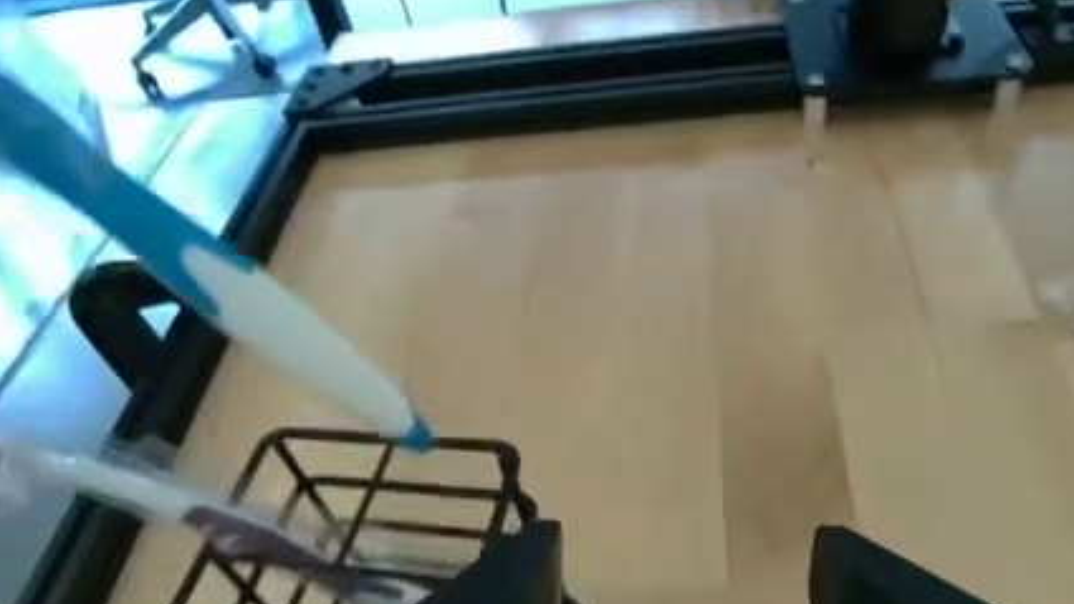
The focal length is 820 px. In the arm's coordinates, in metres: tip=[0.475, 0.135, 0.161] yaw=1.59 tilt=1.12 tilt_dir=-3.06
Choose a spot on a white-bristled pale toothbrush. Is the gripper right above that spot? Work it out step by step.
White-bristled pale toothbrush: pixel (72, 466)
Spot straight below the gripper: below the picture
Error right in the picture ≈ -0.127 m
Error up in the picture ≈ 0.048 m
Picture right, in the arm's axes = (cos(yaw), sin(yaw)) = (cos(1.59), sin(1.59)) = (-0.019, 1.000)
Picture up, in the arm's axes = (-sin(yaw), cos(yaw)) = (-1.000, -0.019)
Move = error right · picture right + error up · picture up = -0.127 · (-0.019, 1.000) + 0.048 · (-1.000, -0.019) = (-0.046, -0.128) m
New position = tip + move = (0.475, 0.135) + (-0.046, -0.128) = (0.429, 0.007) m
Distance to move = √((-0.046)² + (-0.128)²) = 0.136 m
Lined up (within 0.02 m)? 0.136 ≥ 0.02, so no
